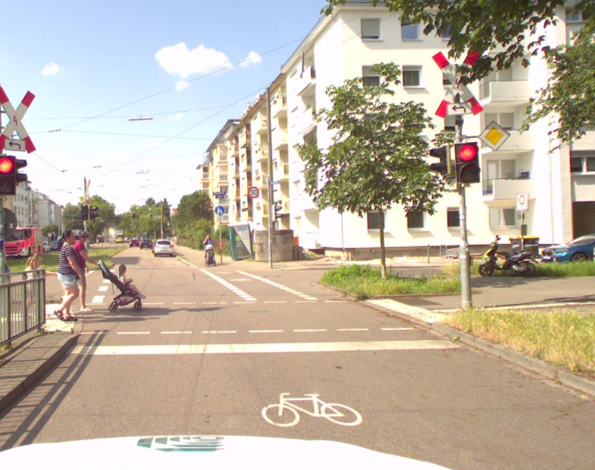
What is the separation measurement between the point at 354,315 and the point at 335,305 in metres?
1.51

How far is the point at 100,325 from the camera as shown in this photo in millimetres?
8805

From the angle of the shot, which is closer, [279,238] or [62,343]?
[62,343]

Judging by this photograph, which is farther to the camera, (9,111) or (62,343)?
(9,111)

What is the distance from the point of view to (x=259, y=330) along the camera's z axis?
849 cm

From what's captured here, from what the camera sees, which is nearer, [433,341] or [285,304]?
[433,341]

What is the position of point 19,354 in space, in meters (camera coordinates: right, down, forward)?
(-3.32, 1.43, 5.86)

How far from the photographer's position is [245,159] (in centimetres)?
5899

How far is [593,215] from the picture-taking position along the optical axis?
118ft

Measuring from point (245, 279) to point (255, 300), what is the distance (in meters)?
6.58

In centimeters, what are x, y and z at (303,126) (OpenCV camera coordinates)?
(6, -750, 3845)

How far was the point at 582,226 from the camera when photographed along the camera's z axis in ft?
121

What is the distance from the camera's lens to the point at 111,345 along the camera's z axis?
22.9 feet

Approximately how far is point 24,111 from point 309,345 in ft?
23.0

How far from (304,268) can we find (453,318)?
18072 mm

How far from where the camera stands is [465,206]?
114ft

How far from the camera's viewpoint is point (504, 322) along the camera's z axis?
315 inches

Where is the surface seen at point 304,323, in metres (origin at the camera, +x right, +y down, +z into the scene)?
(0.04, 1.46, 9.23)

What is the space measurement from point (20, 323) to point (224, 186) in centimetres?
6944

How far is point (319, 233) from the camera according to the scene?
40.2m

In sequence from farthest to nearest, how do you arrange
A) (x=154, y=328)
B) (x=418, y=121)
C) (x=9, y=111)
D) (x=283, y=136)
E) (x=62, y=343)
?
(x=283, y=136) > (x=418, y=121) > (x=9, y=111) > (x=154, y=328) > (x=62, y=343)

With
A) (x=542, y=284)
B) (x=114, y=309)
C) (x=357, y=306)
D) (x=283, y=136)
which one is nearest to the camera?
(x=114, y=309)

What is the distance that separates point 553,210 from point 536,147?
368 centimetres
